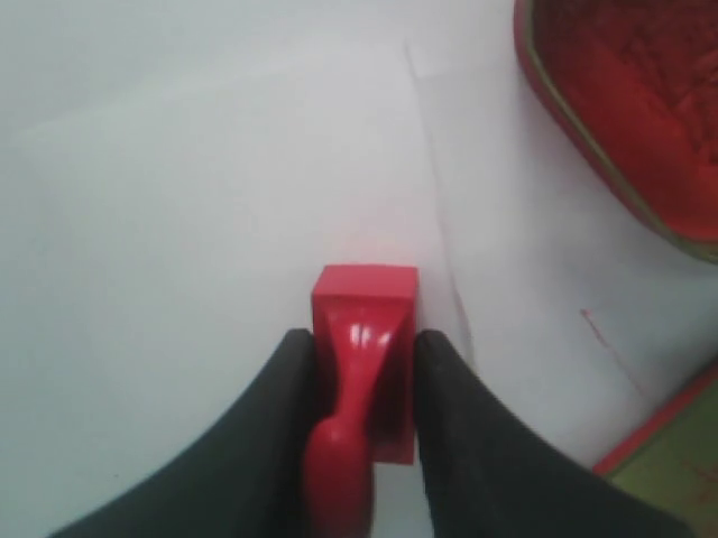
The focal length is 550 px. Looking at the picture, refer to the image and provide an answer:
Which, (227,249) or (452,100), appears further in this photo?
(227,249)

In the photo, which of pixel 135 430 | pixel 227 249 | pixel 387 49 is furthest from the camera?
pixel 135 430

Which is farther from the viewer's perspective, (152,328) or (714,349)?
(152,328)

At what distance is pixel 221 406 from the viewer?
163 millimetres

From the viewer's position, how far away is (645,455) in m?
0.147

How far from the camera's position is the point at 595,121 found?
114 millimetres

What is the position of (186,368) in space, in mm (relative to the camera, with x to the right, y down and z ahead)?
(-49, 35, 160)

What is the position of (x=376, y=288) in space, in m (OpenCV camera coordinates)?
(0.004, 0.009, 0.110)

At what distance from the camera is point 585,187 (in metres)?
0.128

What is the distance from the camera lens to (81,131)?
14.0 centimetres

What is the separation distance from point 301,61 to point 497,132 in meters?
0.048

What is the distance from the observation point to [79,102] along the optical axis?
0.453ft

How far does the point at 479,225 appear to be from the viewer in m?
0.134

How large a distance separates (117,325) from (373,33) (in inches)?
4.18

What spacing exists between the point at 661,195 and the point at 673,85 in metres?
0.022

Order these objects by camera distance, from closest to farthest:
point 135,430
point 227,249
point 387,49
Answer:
1. point 387,49
2. point 227,249
3. point 135,430

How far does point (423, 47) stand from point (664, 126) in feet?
0.173

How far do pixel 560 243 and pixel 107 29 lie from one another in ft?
0.389

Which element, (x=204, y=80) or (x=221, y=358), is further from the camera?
(x=221, y=358)

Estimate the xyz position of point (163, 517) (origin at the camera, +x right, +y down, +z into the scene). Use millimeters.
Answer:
(-22, 30, 62)

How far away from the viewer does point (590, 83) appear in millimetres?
113

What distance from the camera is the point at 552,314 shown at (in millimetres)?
139

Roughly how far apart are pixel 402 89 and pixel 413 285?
0.046m
